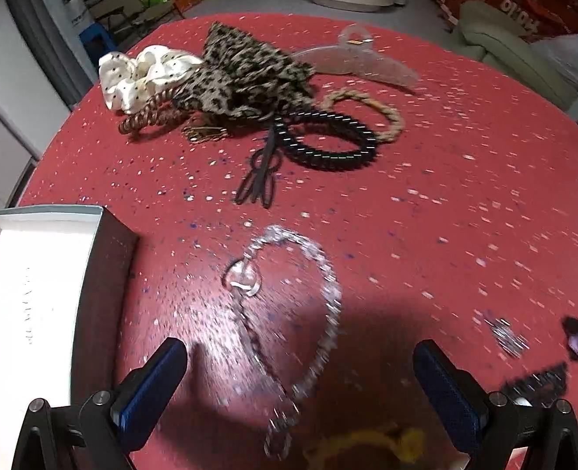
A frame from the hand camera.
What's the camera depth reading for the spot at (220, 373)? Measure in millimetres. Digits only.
114

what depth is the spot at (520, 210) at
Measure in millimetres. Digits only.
149

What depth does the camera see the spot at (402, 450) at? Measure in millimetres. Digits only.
92

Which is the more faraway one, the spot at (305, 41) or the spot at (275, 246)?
spot at (305, 41)

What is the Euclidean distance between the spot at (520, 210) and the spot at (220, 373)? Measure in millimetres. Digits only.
229

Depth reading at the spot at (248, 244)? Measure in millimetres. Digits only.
140

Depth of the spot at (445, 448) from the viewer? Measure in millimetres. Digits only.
91

